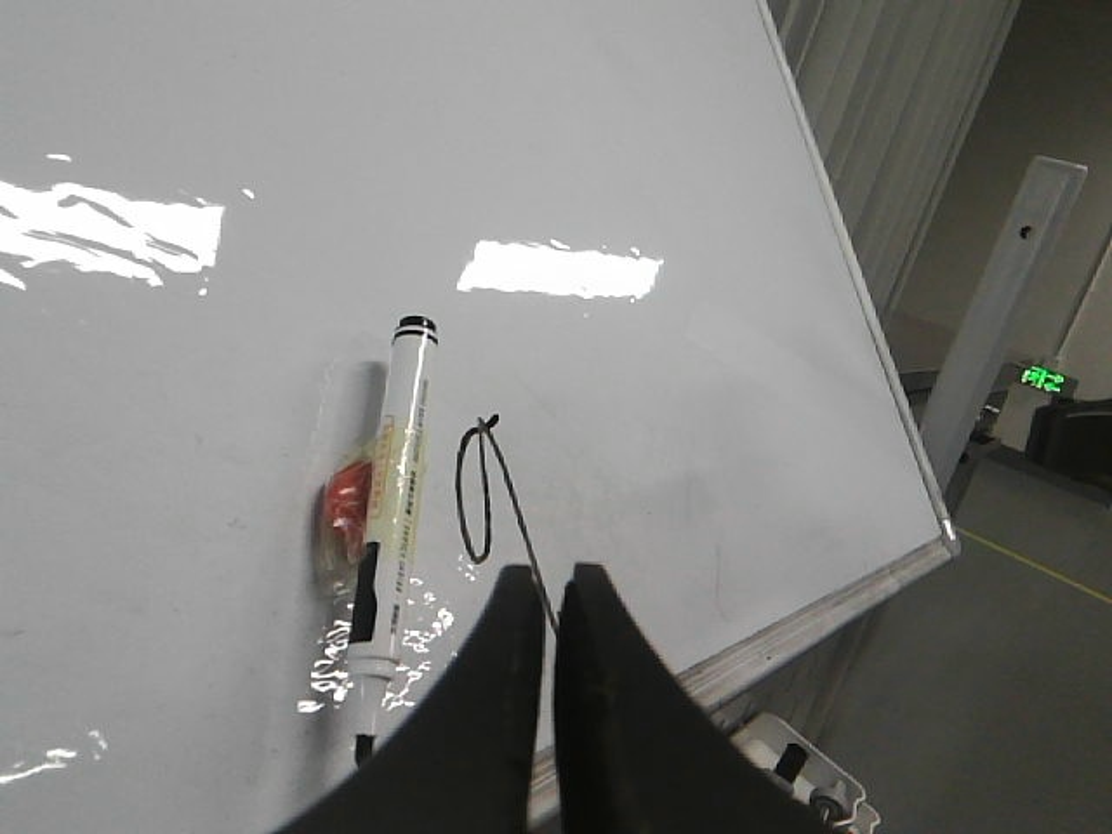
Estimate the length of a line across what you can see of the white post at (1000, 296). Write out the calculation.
Real size ~ 24.8 cm
Endpoints: (929, 455), (1062, 161)
Apparent size = sqrt((1062 - 929)**2 + (455 - 161)**2) = 323 px
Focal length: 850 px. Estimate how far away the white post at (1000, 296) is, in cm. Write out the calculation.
Distance from the camera = focal length * real size / apparent size = 850 * 24.8 / 323 = 65.3 cm
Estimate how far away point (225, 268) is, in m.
0.265
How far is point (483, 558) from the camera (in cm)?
30.9
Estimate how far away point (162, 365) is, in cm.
24.0
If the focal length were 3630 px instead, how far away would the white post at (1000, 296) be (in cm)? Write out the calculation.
Distance from the camera = focal length * real size / apparent size = 3630 * 24.8 / 323 = 278.7 cm
